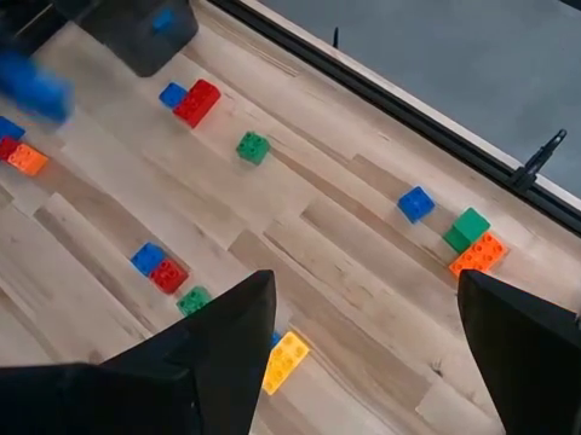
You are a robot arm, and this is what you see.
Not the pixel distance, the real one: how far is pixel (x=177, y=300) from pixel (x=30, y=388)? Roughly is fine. 48 centimeters
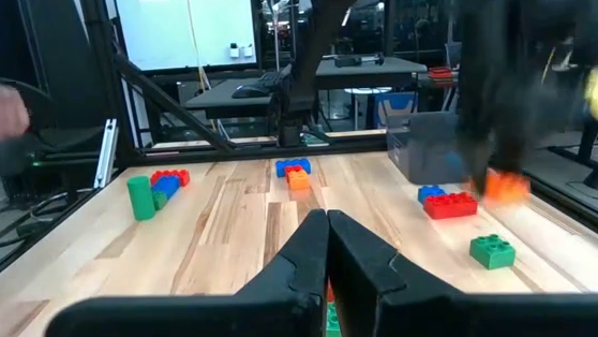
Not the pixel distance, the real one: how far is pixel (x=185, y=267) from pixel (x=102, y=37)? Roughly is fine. 50 centimeters
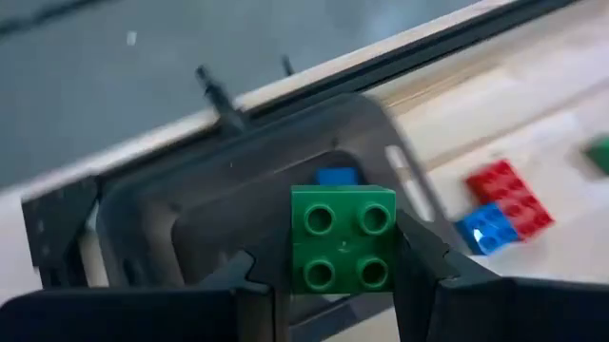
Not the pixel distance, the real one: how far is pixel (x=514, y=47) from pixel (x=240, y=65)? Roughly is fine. 116 centimeters
